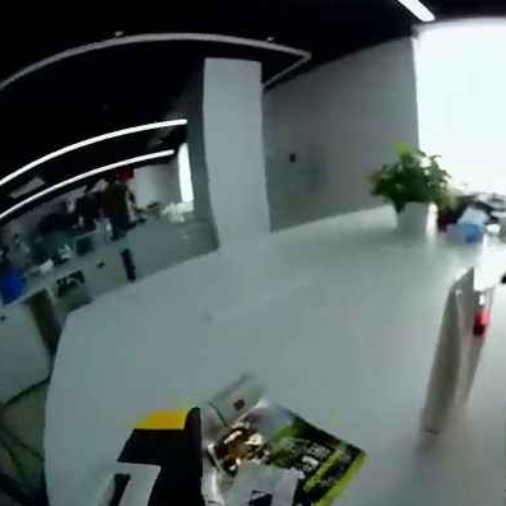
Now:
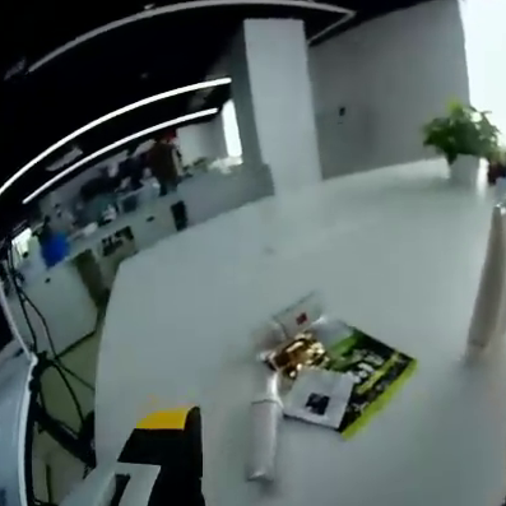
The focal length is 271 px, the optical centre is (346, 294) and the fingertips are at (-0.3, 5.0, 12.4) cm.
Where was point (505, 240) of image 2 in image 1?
[462, 319]
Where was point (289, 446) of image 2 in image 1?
out of view
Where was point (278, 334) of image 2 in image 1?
[215, 421]
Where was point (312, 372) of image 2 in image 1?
[253, 467]
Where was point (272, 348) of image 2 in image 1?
[209, 437]
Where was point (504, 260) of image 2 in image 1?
[460, 341]
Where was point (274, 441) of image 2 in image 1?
out of view
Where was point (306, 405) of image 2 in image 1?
[249, 504]
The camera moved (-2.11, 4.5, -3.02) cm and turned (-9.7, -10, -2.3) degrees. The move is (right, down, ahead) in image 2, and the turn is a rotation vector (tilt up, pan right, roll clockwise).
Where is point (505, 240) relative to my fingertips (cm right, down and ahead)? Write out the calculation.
Match in image 1: (462, 319)
Lens distortion: too large to triangulate
Estimated depth ≈ 18.9 cm
Right of the camera ≈ 12.9 cm
Down from the camera ≈ -4.3 cm
From the fingertips = (right, down, depth) − fingertips = (12.9, -4.3, 18.9) − (-0.3, 5.0, 12.4) = (13.2, -9.3, 6.5) cm
Would the fingertips close on that exact spot? no
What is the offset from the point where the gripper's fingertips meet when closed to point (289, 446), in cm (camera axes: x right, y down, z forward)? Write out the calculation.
Match in image 1: out of view, so can't triangulate
Estimated depth ≈ 22.5 cm
Right of the camera ≈ -5.4 cm
Down from the camera ≈ 14.6 cm
From the fingertips = (right, down, depth) − fingertips = (-5.4, 14.6, 22.5) − (-0.3, 5.0, 12.4) = (-5.1, 9.6, 10.1) cm
Would the fingertips close on that exact spot? no
